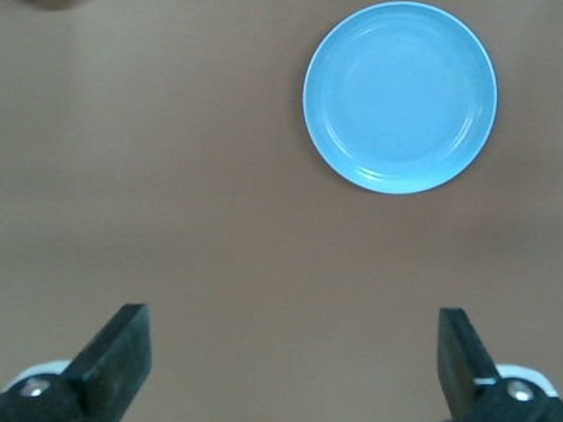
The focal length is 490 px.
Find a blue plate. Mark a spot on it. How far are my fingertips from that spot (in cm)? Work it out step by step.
Where the fingertips would meet: pixel (298, 319), depth ≈ 16.4 cm
Blue plate: pixel (399, 94), depth ≈ 52.7 cm
Ahead = object depth − fingertip depth = 52.7 − 16.4 = 36.3 cm
Right of the fingertips ≈ 8.4 cm
Down from the fingertips ≈ -10.9 cm
Distance = √(ahead² + right² + down²) = √(36.3² + 8.4² + (-10.9)²) = 38.8 cm
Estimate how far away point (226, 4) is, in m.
0.52
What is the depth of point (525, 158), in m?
0.53
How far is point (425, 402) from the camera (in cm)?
58.4
